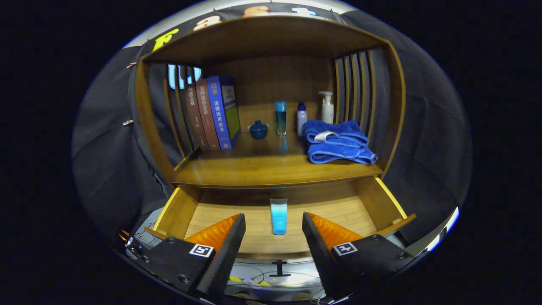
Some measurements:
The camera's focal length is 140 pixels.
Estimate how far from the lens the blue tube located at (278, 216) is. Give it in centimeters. 31 centimeters
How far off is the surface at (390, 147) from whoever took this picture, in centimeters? 23 centimeters
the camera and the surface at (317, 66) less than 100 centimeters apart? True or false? true
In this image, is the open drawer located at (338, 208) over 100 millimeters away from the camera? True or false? true
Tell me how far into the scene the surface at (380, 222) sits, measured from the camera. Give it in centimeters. 22 centimeters
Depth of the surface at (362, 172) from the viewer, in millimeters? 270 millimeters
